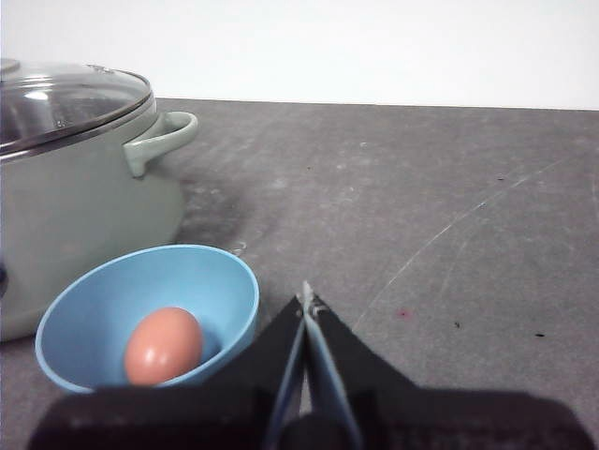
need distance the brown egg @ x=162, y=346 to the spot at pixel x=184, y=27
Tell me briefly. 686 mm
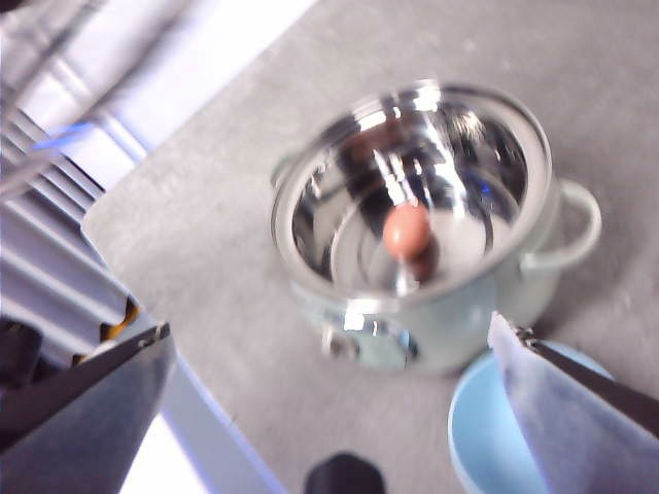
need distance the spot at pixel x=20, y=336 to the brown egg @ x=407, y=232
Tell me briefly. 390 mm
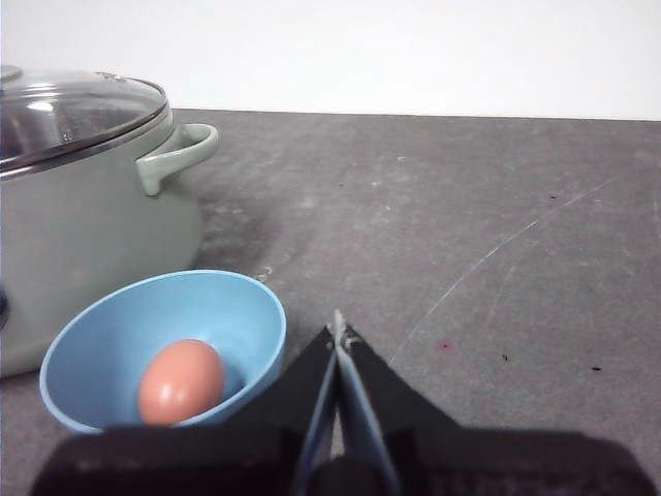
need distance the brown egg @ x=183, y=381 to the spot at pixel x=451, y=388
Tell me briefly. 152 mm
